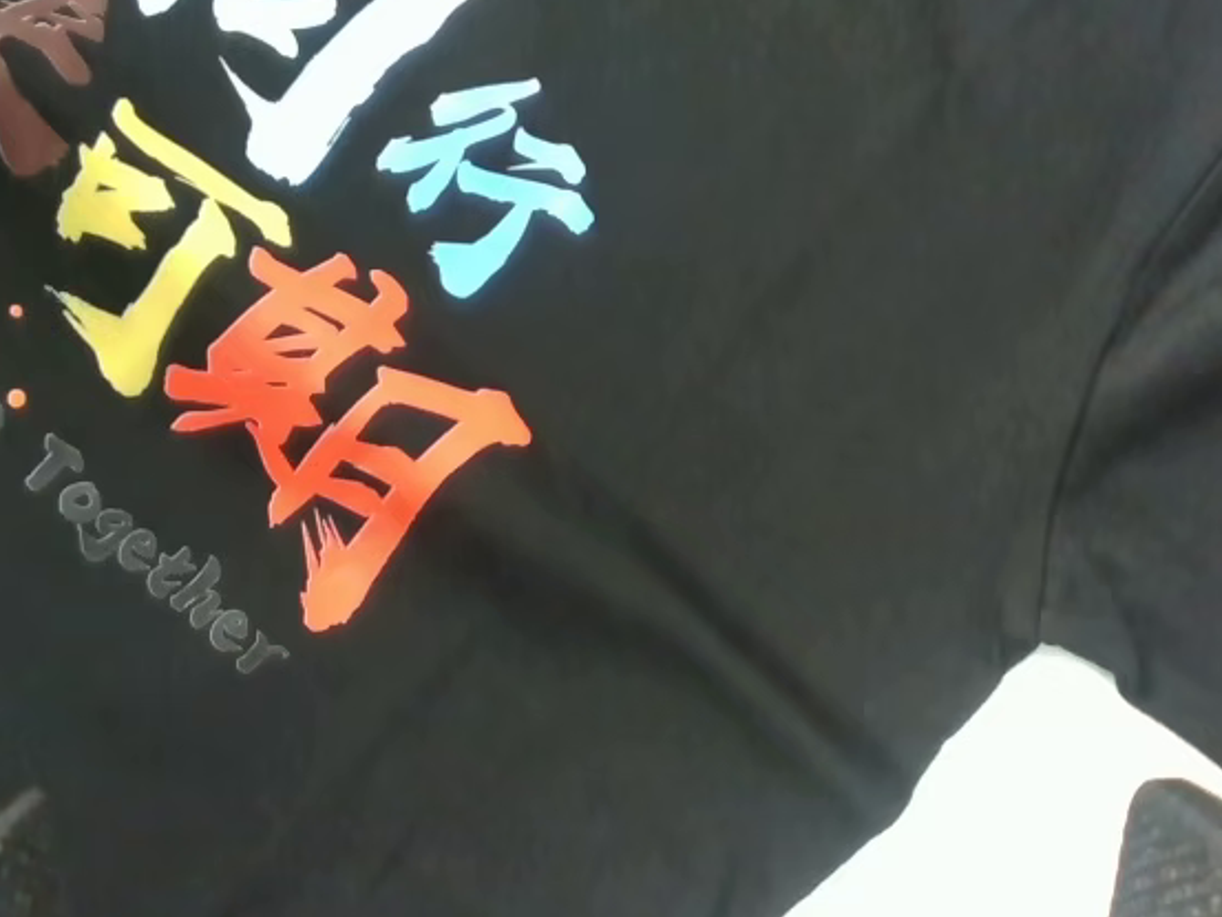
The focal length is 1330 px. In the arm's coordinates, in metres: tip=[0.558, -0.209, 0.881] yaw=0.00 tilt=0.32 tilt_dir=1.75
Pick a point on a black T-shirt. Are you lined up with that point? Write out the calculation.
Black T-shirt: pixel (480, 429)
Going straight down, the gripper lands at: (609, 584)
Offset right in the image ≈ -0.026 m
Offset up in the image ≈ 0.031 m
Image right, in the arm's axes = (cos(yaw), sin(yaw)) = (cos(0.00), sin(0.00)) = (1.000, 0.000)
Image up, in the arm's axes = (-sin(yaw), cos(yaw)) = (0.000, 1.000)
Move = offset right × image right + offset up × image up = -0.026 × (1.000, 0.000) + 0.031 × (0.000, 1.000) = (-0.026, 0.031) m
Target = tip + move = (0.558, -0.209) + (-0.026, 0.031) = (0.532, -0.178) m
Distance to move = √((-0.026)² + 0.031²) = 0.040 m
Lined up (within 0.02 m)? 0.040 ≥ 0.02, so no
